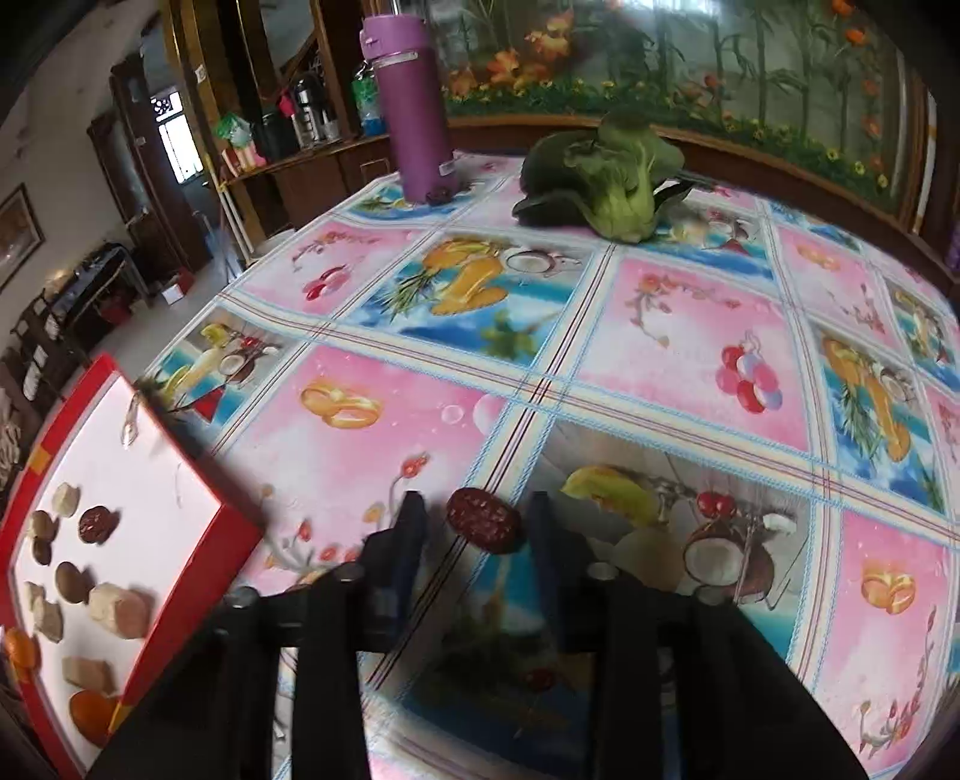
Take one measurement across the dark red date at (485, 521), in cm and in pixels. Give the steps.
Actual span ≈ 1.8 cm
Opposite edges: (471, 545), (500, 498)
Span in pixels = √((500 - 471)² + (545 - 498)²) = 55 px
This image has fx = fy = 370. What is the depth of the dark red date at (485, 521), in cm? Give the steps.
Depth = focal length × actual span / span in pixels = 370 × 1.8 / 55 = 12.1 cm
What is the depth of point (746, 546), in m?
0.103
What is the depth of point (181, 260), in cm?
244.0
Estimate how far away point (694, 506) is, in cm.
11.8
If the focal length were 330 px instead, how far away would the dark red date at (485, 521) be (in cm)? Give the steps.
Depth = focal length × actual span / span in pixels = 330 × 1.8 / 55 = 10.8 cm
